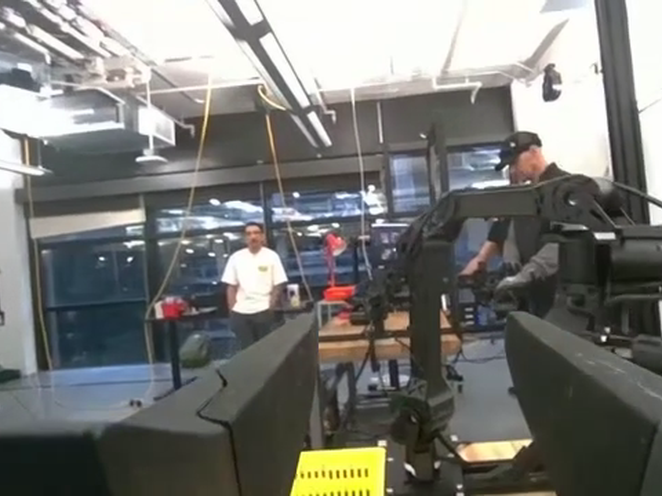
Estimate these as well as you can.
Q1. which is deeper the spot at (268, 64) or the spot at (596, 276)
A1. the spot at (268, 64)

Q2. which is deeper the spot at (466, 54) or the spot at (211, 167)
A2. the spot at (211, 167)

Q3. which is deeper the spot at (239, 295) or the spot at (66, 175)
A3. the spot at (66, 175)

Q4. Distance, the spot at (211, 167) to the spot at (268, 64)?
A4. approximately 6.9 feet

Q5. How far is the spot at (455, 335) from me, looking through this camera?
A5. approximately 6.3 feet

